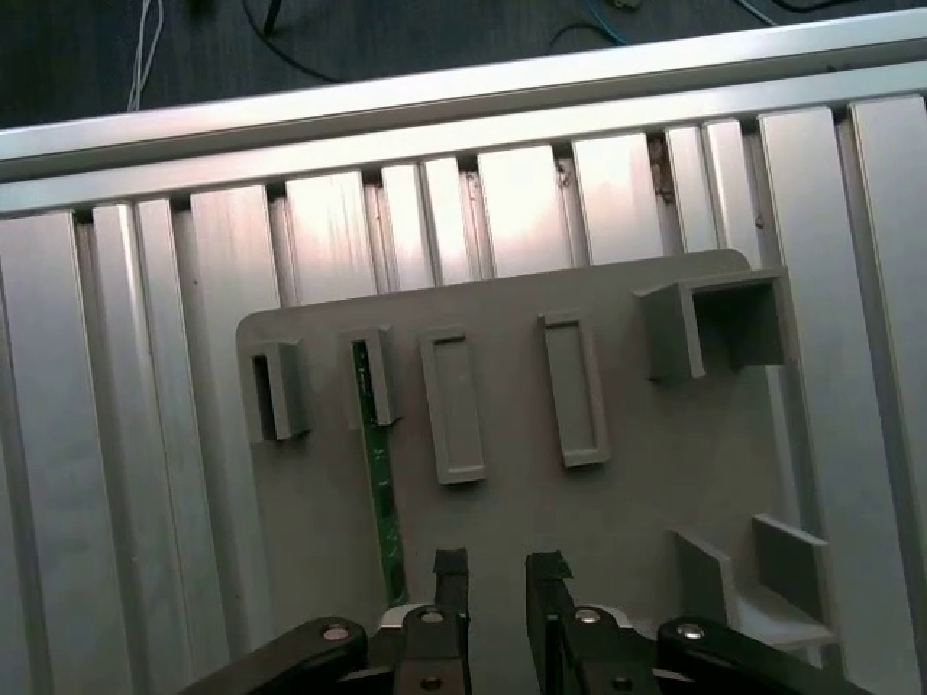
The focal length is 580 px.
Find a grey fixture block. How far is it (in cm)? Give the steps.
Position in the image: (687, 340)
Edges: (648, 335), (791, 314)
Apparent size = sqrt((791 - 648)^2 + (335 - 314)^2) = 145 px
True size: about 4.8 cm
Distance from the camera = focal length * true size / apparent size = 580 * 4.8 / 145 = 19.2 cm
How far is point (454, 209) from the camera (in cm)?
23.5
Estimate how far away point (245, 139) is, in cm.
23.7
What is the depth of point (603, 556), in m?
0.224
